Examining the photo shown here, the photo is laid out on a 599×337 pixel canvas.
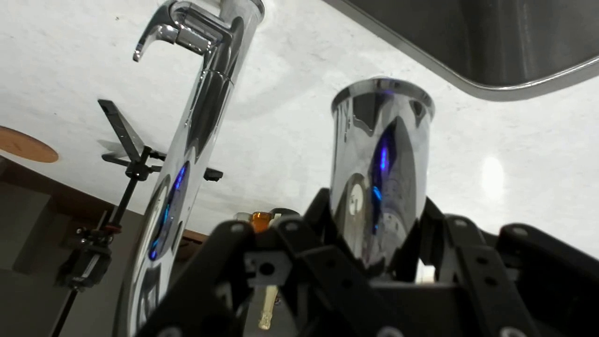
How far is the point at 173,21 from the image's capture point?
0.332 metres

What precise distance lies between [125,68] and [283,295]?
568mm

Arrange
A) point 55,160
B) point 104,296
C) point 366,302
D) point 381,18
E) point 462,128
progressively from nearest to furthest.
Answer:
point 366,302, point 381,18, point 462,128, point 55,160, point 104,296

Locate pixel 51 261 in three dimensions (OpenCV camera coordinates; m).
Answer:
(-3.875, 1.435, 5.328)

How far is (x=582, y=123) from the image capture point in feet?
1.558

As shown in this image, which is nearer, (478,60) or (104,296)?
(478,60)

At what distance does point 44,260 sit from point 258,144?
6169mm

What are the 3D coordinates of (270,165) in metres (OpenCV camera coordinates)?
(-0.074, -0.008, 0.807)

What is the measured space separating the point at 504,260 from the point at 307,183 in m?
0.752

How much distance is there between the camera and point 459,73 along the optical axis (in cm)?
46.3

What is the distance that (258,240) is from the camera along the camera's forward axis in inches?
4.52

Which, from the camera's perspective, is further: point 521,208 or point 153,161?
point 153,161

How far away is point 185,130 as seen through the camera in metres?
0.311

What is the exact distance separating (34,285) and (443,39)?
659.3 centimetres

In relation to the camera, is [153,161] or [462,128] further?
[153,161]

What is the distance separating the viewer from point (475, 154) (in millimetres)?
597

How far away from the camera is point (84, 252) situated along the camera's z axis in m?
0.685

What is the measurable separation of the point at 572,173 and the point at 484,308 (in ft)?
2.182

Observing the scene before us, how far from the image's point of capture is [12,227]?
14.917ft

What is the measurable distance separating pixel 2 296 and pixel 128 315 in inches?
258.02

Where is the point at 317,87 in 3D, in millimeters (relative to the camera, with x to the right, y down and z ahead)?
(23, -122, 515)

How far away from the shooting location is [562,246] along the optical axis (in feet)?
0.363

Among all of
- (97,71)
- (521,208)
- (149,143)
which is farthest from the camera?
(149,143)
